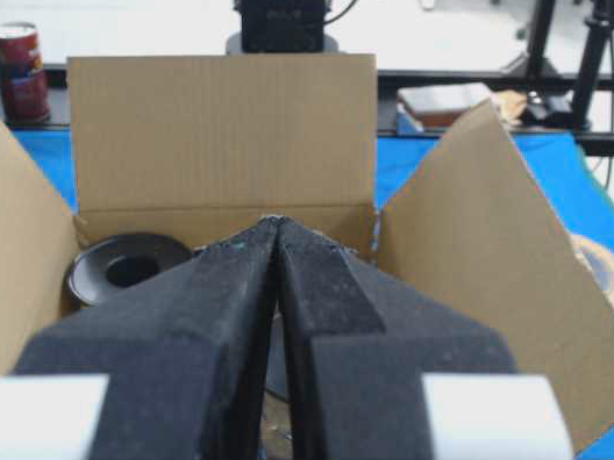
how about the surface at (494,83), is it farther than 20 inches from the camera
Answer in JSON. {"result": true}
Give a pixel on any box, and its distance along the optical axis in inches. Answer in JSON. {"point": [222, 136], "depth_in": 18.6}
